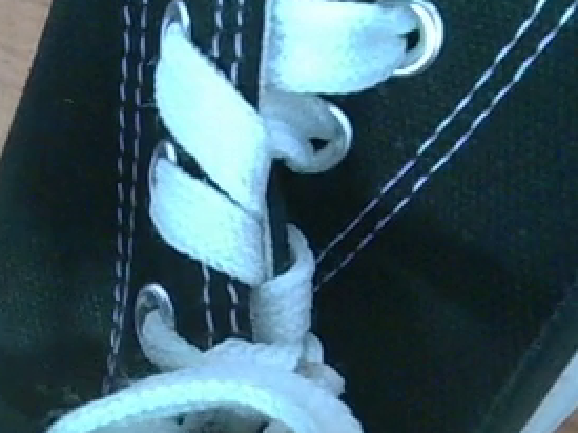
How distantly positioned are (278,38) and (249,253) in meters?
0.023

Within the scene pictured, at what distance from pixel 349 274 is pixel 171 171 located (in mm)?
25

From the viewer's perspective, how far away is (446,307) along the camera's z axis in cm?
9.3

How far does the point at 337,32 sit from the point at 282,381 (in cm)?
3.6

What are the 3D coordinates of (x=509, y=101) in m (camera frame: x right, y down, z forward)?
(0.023, -0.012, 0.089)

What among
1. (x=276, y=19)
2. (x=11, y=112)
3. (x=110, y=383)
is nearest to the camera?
(x=276, y=19)

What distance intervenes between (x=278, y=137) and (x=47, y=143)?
3.8 centimetres

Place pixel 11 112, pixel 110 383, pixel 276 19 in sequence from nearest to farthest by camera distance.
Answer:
pixel 276 19 → pixel 110 383 → pixel 11 112

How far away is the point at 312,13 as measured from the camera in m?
0.086

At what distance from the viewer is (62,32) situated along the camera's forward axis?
0.112 meters

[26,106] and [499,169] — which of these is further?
[26,106]

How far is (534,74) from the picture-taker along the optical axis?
0.088 meters

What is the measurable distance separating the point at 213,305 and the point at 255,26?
30 millimetres

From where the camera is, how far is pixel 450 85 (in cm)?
9.2

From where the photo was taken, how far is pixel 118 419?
0.075 meters

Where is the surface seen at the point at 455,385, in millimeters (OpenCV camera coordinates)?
(18, 18, 93)

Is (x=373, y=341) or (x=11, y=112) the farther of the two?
(x=11, y=112)

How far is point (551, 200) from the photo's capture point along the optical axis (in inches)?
3.47

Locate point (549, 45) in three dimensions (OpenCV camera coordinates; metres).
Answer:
(0.026, -0.017, 0.087)

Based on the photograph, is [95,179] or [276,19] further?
[95,179]

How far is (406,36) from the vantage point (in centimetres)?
9.3

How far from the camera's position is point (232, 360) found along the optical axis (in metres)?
0.084
